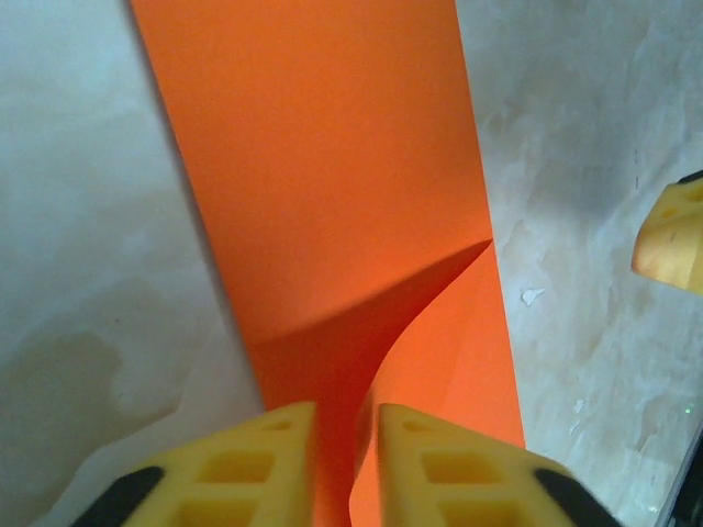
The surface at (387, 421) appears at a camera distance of 3.2 inches.
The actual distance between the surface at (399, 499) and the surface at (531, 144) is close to 5.7 inches.
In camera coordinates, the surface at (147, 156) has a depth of 3.3 inches.
